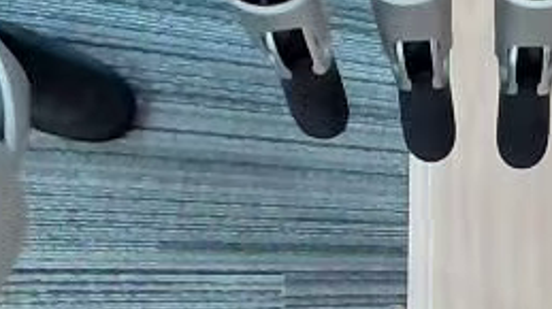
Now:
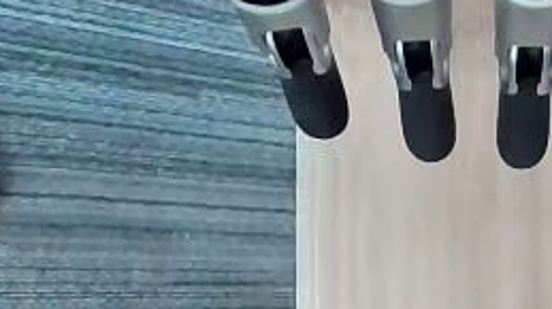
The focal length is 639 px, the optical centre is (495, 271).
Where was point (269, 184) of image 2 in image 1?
[385, 123]
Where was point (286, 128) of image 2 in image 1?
hidden
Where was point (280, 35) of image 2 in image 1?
on the gripper
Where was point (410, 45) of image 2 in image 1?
on the gripper
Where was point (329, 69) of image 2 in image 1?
on the gripper
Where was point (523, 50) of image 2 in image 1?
on the gripper
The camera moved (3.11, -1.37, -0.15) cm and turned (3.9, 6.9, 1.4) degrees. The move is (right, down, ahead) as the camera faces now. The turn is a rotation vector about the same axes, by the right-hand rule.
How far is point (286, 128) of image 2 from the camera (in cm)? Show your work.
Match in image 1: hidden, so can't triangulate
Estimated depth ≈ 60.5 cm
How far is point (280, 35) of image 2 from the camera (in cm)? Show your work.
Match in image 1: it moves with the camera, so can't triangulate
Estimated depth ≈ 12.5 cm
